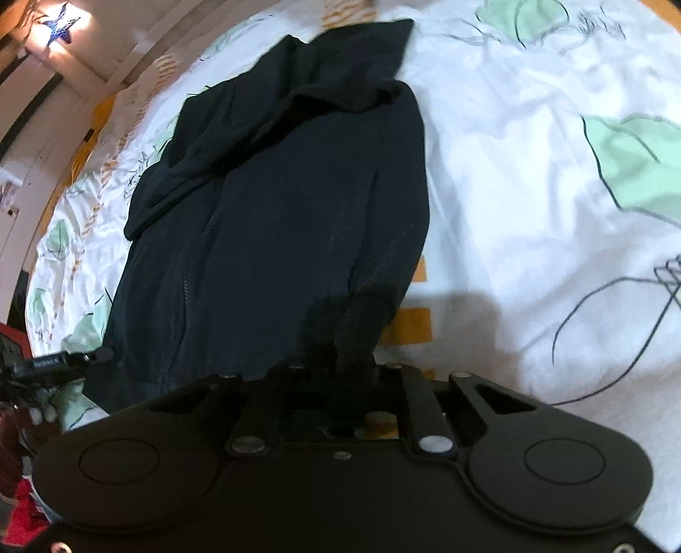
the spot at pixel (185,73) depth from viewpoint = 30.2 in
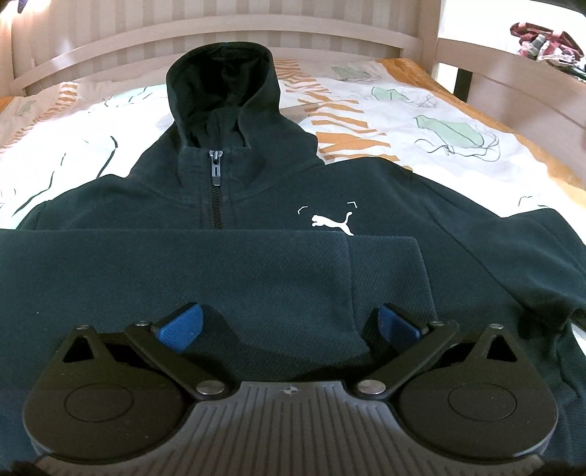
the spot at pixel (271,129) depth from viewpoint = 10.8 in
